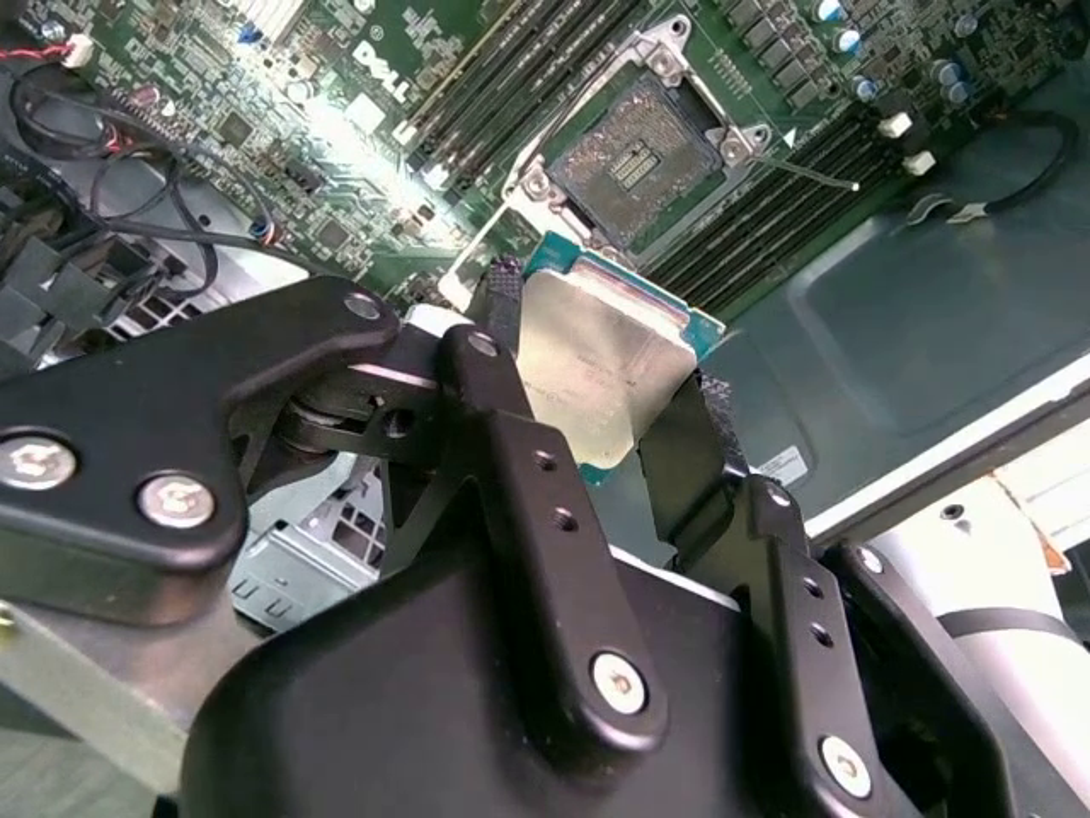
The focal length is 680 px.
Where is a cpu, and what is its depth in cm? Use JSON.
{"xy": [607, 367], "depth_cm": 14.6}
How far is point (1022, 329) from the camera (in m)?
0.204
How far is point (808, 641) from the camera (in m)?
0.083
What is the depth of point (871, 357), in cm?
24.9
